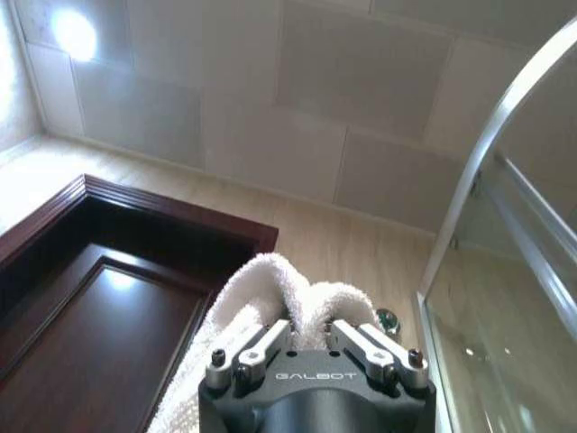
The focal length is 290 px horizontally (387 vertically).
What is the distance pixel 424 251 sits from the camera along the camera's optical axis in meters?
1.191

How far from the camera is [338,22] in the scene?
3.315 feet

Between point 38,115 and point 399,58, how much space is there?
158.1 cm

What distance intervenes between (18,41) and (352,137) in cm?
139.9

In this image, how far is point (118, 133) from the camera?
1.316 meters

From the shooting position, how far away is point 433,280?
93.5cm

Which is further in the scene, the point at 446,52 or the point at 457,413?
the point at 446,52

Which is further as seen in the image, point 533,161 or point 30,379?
point 533,161

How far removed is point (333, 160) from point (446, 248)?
1.657 feet

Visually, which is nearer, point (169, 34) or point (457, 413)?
point (457, 413)

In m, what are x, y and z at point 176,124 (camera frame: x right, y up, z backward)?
(-0.497, 0.312, -1.257)

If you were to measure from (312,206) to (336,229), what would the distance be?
0.481ft

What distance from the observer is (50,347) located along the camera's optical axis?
83.7 centimetres

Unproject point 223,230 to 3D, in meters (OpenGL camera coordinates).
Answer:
(-0.251, -0.024, -1.073)

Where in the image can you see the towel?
(270,293)

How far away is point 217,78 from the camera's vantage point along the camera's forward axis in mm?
1152

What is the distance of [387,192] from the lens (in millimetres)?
1222

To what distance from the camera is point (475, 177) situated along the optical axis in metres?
0.784
